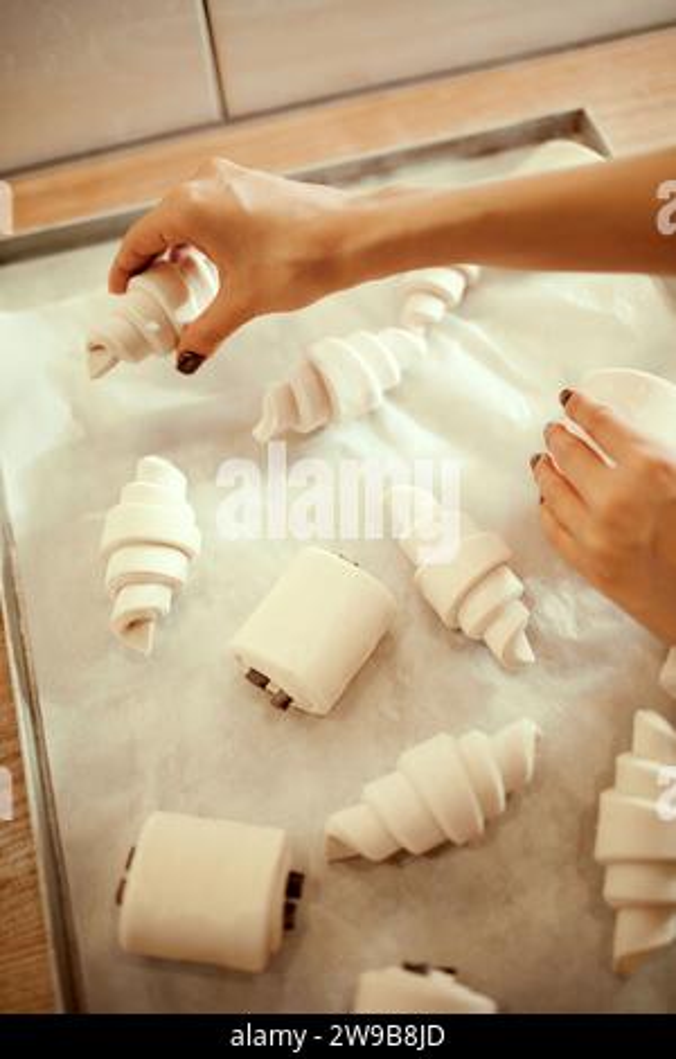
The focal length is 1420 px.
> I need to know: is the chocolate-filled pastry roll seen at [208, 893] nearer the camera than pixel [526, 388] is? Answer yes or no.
yes
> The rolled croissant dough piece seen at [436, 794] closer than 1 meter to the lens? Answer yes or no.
yes
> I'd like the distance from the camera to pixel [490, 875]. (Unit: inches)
I'd estimate 26.8 inches.
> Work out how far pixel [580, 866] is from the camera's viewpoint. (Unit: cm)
68.2 centimeters from the camera.
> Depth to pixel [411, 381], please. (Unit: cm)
Estimated at 83.2 centimeters.
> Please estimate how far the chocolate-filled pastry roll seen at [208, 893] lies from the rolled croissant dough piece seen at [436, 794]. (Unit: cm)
Just about 11.4 centimeters.
